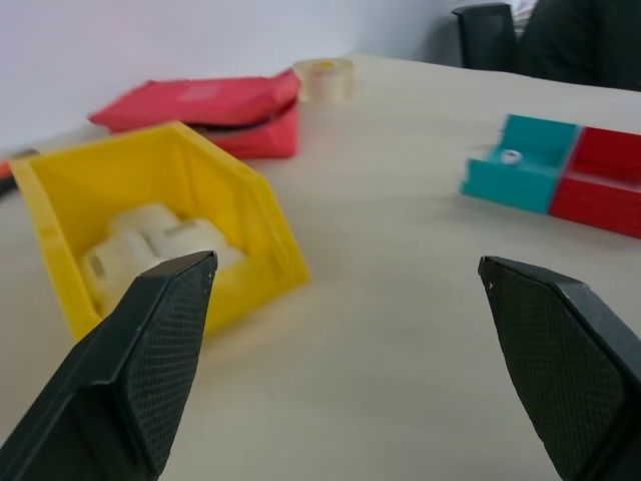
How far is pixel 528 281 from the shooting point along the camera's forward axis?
8.0 cm

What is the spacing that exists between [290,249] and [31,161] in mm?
190

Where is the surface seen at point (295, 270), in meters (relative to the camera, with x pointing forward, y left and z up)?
(0.239, 0.013, -0.017)

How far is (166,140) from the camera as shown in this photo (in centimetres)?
31.3

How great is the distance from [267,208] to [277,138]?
0.214m

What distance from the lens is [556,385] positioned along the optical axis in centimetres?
7.0

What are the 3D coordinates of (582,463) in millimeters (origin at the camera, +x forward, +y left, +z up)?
(64, -44, -37)

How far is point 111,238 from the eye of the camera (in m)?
0.291

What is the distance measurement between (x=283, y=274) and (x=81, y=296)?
4.20 inches

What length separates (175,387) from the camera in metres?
0.073

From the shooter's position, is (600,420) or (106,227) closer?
(600,420)

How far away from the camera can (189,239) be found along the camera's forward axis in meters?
0.283

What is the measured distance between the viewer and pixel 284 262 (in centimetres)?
23.8

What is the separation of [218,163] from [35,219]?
11.2cm

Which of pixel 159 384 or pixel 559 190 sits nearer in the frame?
pixel 159 384

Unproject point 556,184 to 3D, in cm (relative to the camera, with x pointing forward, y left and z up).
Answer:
(32.4, -20.0, 4.9)

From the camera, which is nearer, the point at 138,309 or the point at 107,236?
the point at 138,309

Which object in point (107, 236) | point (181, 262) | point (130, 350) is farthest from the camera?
point (107, 236)

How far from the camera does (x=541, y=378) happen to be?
0.243ft

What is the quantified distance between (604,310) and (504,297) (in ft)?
0.075

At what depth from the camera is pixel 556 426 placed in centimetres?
7.0

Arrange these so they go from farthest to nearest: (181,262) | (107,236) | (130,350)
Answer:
(107,236), (181,262), (130,350)

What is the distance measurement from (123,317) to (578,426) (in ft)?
0.256
